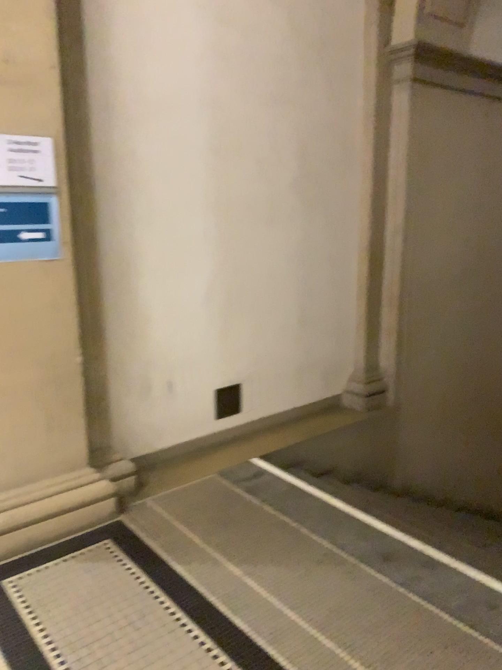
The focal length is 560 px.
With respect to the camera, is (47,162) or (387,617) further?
(47,162)

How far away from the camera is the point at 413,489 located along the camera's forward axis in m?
4.77

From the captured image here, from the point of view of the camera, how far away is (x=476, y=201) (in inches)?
175

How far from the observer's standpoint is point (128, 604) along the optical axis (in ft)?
7.21

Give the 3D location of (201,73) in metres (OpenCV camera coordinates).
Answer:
(-0.29, -1.46, 3.16)

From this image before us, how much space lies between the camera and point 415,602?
86.3 inches

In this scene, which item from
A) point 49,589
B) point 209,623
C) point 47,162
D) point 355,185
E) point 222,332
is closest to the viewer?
point 209,623

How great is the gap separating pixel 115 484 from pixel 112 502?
0.13m

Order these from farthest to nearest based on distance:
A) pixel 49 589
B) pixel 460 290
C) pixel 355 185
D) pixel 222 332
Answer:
pixel 460 290, pixel 355 185, pixel 222 332, pixel 49 589

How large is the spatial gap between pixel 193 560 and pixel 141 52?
8.25ft

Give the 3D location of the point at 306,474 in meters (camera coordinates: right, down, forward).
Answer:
(0.36, 0.94, 3.74)

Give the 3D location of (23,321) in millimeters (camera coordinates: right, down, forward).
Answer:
(-1008, -49, 2473)

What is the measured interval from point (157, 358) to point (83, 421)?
2.15 ft

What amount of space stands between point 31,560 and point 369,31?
12.4 ft

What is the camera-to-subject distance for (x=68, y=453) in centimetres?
272

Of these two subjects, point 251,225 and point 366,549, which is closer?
point 366,549

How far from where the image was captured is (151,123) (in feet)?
9.91

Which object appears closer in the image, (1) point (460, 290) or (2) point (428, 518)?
(2) point (428, 518)

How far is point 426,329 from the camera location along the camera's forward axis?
455cm

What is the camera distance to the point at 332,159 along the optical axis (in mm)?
3918

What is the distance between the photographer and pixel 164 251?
3205 mm

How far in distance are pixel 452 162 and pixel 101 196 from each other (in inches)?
109

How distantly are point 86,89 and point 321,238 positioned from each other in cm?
187
